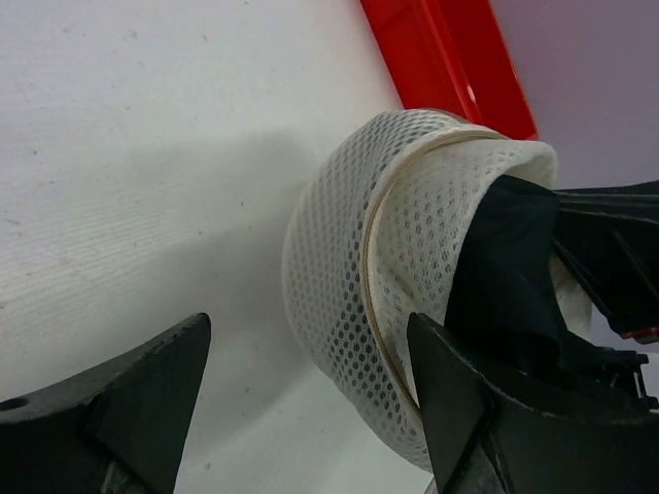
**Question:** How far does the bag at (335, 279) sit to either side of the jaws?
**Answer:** 0.8 cm to the right

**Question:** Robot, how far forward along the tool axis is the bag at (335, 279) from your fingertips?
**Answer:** ~2.1 cm

